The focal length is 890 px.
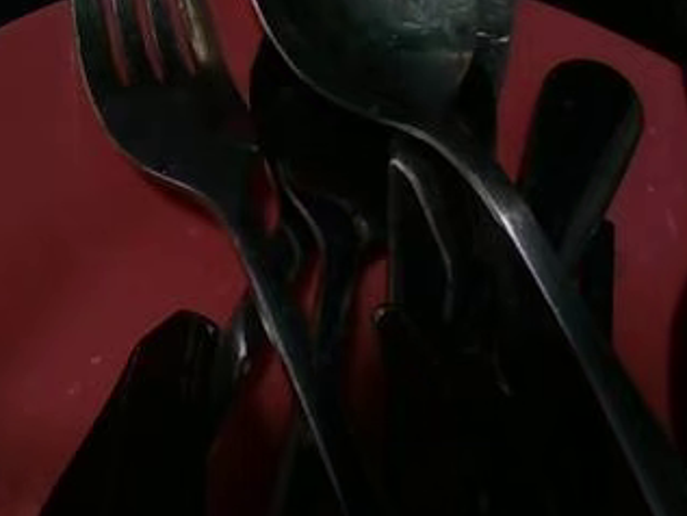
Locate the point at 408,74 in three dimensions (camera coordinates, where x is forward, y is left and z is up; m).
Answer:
(0.137, -0.010, 0.028)

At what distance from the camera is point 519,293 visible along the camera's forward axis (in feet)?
0.412

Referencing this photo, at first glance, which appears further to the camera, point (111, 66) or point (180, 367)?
point (111, 66)

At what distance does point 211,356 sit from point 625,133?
3.84 inches

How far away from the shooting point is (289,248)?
0.408ft

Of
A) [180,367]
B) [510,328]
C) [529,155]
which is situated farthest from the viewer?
[529,155]

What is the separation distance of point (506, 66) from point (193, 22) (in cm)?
5.1

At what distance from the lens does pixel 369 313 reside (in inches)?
4.92

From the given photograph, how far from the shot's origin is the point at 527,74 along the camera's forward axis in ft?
0.544

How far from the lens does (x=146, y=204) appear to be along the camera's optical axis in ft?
0.450

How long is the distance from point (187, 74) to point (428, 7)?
0.039 metres

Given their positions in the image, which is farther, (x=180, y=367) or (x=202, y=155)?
(x=202, y=155)

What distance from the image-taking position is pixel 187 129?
13.0 centimetres

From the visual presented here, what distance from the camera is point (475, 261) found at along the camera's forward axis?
128 millimetres

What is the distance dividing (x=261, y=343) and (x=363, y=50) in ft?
0.156

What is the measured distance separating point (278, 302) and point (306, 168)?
22 millimetres

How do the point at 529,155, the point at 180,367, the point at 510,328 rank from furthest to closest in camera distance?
the point at 529,155 > the point at 510,328 > the point at 180,367

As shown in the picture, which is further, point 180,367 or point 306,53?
point 306,53

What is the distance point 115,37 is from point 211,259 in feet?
0.126

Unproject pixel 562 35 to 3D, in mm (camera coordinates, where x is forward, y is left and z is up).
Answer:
(170, -40, 41)

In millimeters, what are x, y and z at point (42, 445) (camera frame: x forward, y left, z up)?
(124, 43, -27)

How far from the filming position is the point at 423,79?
137mm

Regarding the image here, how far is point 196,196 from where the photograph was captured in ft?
0.416
